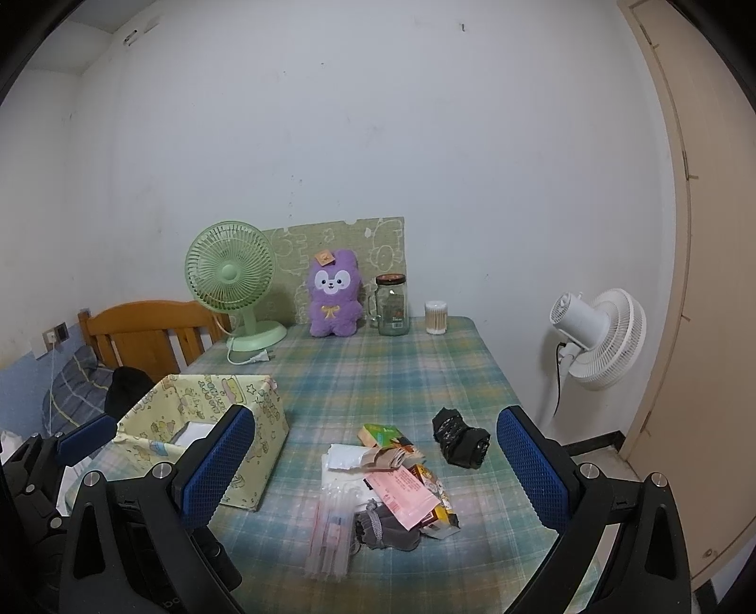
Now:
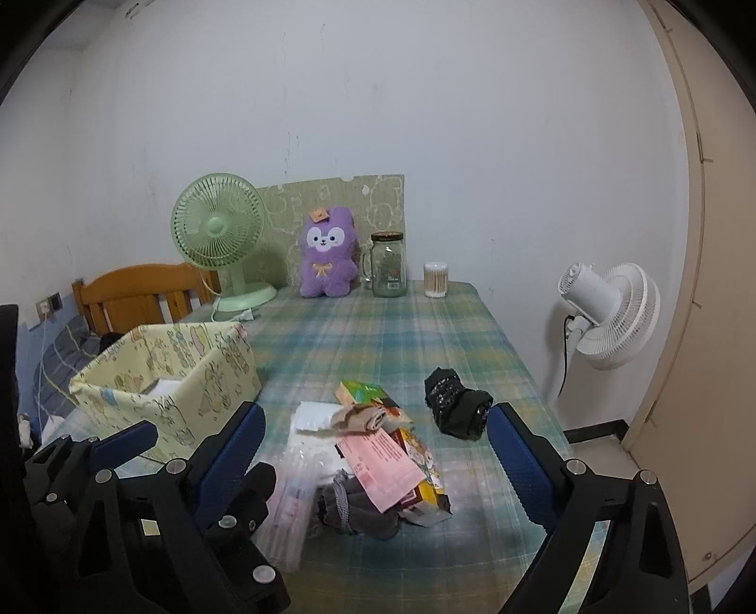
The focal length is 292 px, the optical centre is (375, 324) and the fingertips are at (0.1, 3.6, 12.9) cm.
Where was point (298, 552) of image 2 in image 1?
[345, 566]
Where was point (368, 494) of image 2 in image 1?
[397, 517]
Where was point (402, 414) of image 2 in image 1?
[415, 451]
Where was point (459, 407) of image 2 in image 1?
[462, 443]
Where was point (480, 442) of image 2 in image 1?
[480, 470]
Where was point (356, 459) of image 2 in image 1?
[384, 490]
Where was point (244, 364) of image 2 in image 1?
[275, 412]
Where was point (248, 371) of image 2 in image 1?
[279, 418]
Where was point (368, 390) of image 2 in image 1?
[386, 432]
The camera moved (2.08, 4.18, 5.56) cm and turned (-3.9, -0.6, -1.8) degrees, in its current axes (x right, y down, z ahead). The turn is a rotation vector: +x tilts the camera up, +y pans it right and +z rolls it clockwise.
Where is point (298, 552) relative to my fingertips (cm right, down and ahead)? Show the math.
In image 1: (345, 566)
Lens distortion: too large to triangulate
Depth by eye ~ 14.5 cm
Right of the camera ~ -5.1 cm
Down from the camera ~ 15.1 cm
From the fingertips = (right, down, depth) - fingertips = (-5.1, 15.1, 14.5) - (0.1, 3.6, 12.9) = (-5.2, 11.5, 1.6) cm
Between the fingers? no
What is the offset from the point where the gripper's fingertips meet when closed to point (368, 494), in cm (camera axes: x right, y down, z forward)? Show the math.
In image 1: (397, 517)
Lens distortion: too large to triangulate
Depth by eye ~ 17.5 cm
Right of the camera ~ -0.5 cm
Down from the camera ~ 11.6 cm
From the fingertips = (right, down, depth) - fingertips = (-0.5, 11.6, 17.5) - (0.1, 3.6, 12.9) = (-0.6, 8.0, 4.6) cm
Between the fingers? no
